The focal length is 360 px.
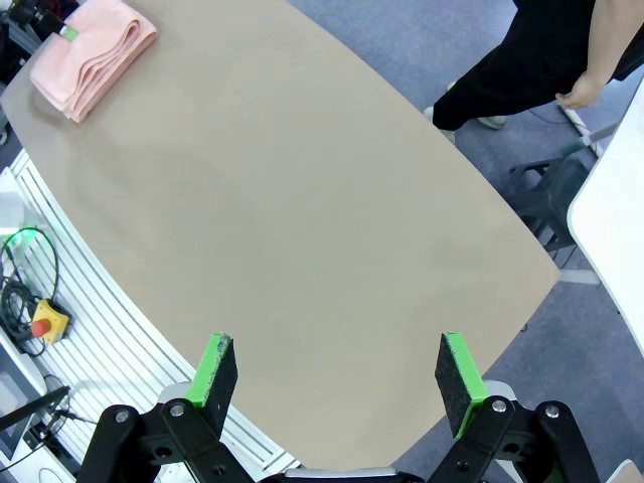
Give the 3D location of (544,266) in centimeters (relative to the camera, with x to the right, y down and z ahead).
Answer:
(42.8, 3.7, 61.5)

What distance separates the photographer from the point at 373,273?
600 millimetres

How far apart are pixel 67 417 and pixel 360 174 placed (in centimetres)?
91.9

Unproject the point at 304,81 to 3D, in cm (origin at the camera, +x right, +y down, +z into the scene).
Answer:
(-3.5, -29.8, 60.8)

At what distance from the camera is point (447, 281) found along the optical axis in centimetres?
60.5

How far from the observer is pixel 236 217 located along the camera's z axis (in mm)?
594

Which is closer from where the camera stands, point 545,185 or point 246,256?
point 246,256

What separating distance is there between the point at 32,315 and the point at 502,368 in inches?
71.61

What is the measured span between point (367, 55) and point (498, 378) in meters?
1.63

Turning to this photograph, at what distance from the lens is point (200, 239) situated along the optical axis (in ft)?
1.94

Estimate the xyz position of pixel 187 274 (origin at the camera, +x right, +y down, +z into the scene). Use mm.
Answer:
(-230, 46, 587)

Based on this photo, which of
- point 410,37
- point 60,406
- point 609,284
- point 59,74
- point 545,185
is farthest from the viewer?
point 410,37

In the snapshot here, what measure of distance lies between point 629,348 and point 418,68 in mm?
1995

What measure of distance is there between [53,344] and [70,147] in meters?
0.49

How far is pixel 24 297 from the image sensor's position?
67.3 cm

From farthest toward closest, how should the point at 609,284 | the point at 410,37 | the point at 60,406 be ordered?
1. the point at 410,37
2. the point at 60,406
3. the point at 609,284

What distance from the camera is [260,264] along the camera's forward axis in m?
0.59

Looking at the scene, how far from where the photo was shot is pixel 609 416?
1.54 metres

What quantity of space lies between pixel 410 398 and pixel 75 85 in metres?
0.85

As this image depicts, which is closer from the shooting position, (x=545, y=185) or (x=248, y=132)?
(x=248, y=132)

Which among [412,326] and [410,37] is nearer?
[412,326]

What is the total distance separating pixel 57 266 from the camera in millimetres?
710

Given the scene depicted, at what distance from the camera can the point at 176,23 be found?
1.975ft
